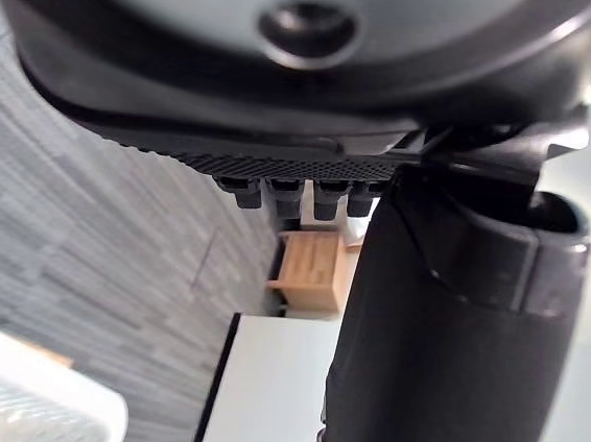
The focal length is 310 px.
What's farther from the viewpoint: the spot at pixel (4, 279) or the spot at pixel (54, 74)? Farther: the spot at pixel (4, 279)
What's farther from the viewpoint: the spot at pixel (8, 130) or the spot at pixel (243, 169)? Farther: the spot at pixel (8, 130)
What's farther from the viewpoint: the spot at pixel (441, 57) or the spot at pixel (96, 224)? Farther: the spot at pixel (96, 224)
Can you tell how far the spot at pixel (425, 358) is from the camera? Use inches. 1.9 in, roughly.
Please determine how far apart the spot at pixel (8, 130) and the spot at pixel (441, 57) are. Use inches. It comes to 34.5 in.
